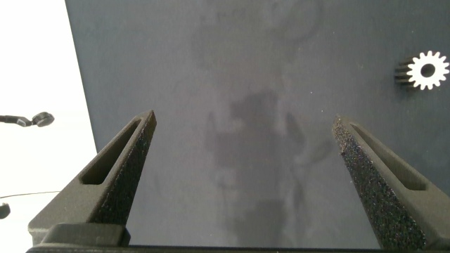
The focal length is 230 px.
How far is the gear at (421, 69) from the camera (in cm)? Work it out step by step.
True size ≈ 4.1 cm
Edges: (416, 57), (430, 89)
Apparent size = sqrt((430 - 416)^2 + (89 - 57)^2) = 35 px
Distance = focal length * true size / apparent size = 230 * 4.1 / 35 = 26.9 cm
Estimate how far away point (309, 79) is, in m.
0.30
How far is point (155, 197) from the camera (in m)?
0.35
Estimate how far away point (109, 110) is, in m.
0.34
